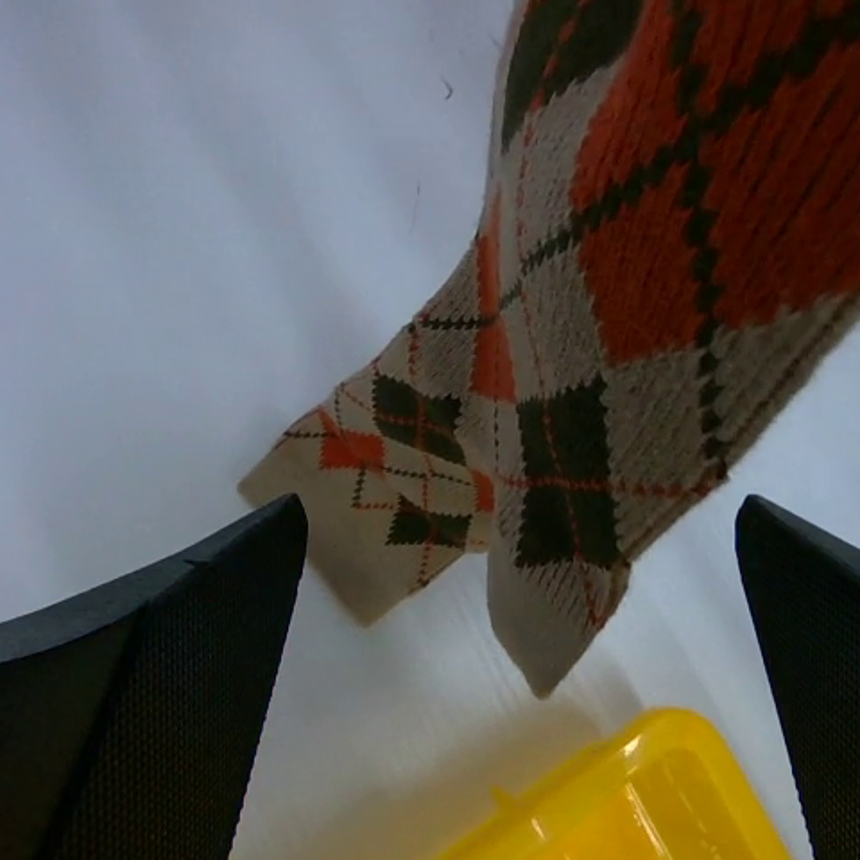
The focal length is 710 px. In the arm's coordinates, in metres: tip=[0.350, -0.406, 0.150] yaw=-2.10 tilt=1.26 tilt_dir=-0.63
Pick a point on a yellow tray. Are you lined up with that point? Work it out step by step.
Yellow tray: at (660, 792)
Where the gripper would land if lowered vertically: (519, 520)
Gap right in the image ≈ 0.081 m
Gap up in the image ≈ -0.066 m
Image right, in the arm's axes = (cos(yaw), sin(yaw)) = (cos(-2.10), sin(-2.10)) = (-0.505, -0.863)
Image up, in the arm's axes = (-sin(yaw), cos(yaw)) = (0.863, -0.505)
Move = gap right × image right + gap up × image up = 0.081 × (-0.505, -0.863) + (-0.066) × (0.863, -0.505) = (-0.098, -0.037) m
Goal = tip + move = (0.350, -0.406) + (-0.098, -0.037) = (0.252, -0.443) m
Length of the move = √((-0.098)² + (-0.037)²) = 0.105 m
Lined up (within 0.02 m)? 0.105 ≥ 0.02, so no
